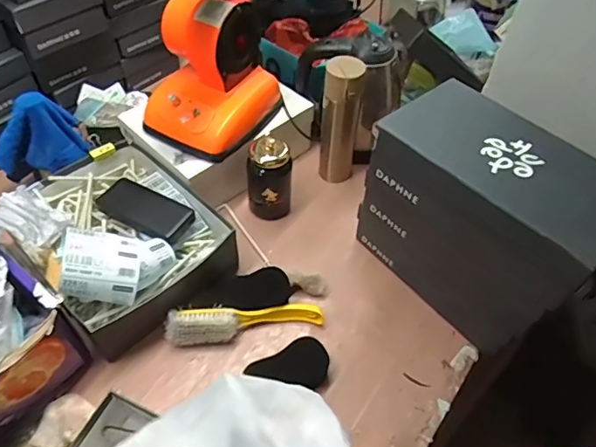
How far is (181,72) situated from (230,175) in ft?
0.650

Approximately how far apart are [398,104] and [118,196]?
55.1cm

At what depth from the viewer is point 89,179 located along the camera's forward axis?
0.843 metres

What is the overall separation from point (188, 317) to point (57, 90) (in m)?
0.567

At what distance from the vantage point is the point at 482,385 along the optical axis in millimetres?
1116

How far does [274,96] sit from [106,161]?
0.322 m

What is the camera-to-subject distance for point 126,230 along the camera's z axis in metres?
0.795

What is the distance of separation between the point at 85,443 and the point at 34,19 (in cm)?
69.4

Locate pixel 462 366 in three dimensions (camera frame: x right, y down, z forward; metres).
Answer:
(0.241, 0.208, 0.716)

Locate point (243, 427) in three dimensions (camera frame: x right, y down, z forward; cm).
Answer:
(-4.1, 15.3, 36.3)

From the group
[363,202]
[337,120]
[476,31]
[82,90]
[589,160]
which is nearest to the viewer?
[589,160]

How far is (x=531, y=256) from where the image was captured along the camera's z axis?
542 millimetres

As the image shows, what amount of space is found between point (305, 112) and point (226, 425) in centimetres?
69.8

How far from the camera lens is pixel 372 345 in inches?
28.94

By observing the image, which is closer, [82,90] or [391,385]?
[391,385]

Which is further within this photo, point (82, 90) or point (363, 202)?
point (82, 90)

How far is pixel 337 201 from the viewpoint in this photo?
100.6 centimetres

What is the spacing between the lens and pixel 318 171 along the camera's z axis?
99.1 cm

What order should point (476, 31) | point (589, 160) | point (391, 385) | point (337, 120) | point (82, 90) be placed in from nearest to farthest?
point (589, 160) → point (391, 385) → point (337, 120) → point (82, 90) → point (476, 31)

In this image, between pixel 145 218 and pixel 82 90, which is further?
pixel 82 90

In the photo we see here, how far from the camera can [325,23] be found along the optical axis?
3.571 feet

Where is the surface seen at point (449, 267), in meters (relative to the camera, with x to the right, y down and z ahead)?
(0.206, 0.060, 0.667)

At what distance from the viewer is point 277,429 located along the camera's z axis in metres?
0.364
